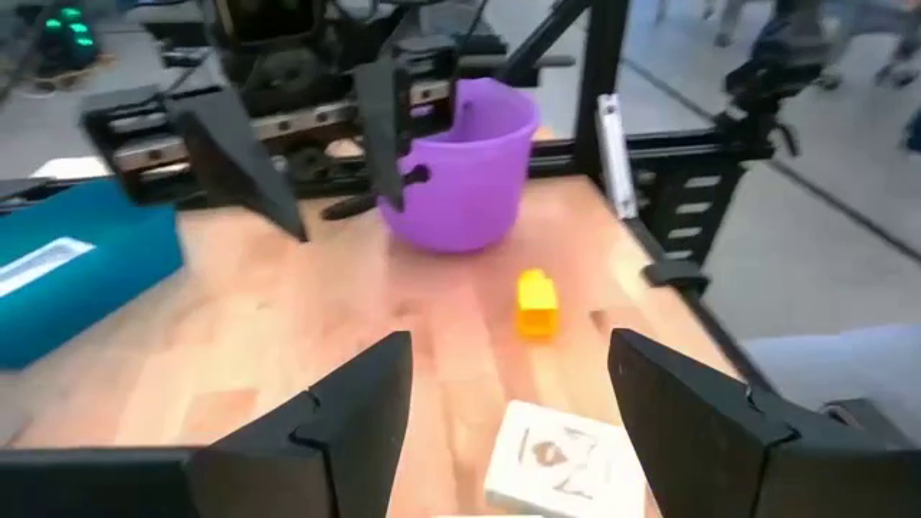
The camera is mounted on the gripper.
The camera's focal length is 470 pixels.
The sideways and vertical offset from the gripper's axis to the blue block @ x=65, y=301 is 13.5 inches to the left and 4.1 inches down.
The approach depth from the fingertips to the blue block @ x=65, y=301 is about 9.9 inches.
